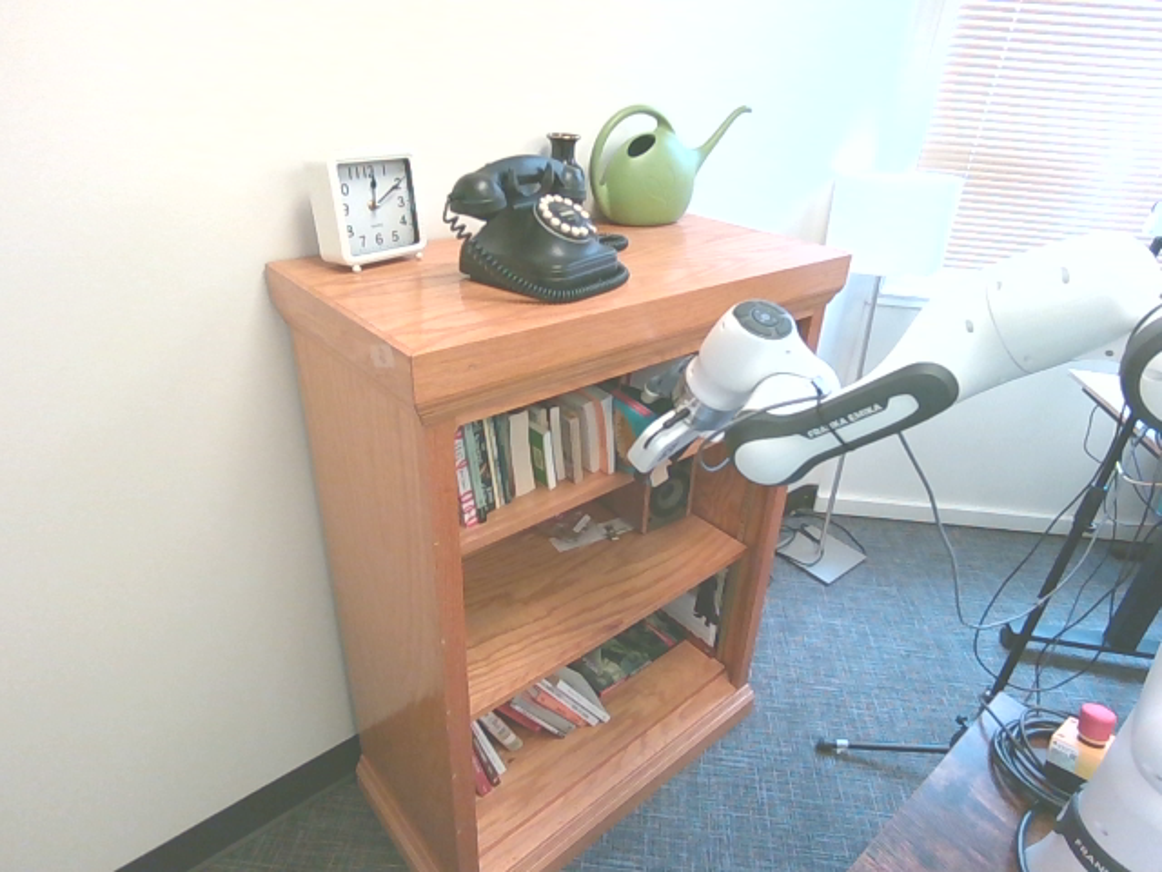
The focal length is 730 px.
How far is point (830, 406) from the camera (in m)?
0.74
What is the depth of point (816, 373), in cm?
84.3
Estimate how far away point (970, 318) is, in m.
0.67
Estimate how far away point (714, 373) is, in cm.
87.0
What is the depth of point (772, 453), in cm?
78.9
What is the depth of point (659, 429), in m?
0.91
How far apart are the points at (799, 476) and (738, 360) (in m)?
0.15
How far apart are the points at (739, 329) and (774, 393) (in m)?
0.08
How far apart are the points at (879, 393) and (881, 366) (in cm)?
3.1
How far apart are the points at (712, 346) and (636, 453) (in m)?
0.18
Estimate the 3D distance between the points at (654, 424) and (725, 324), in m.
0.16
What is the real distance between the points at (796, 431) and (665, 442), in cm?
19.8
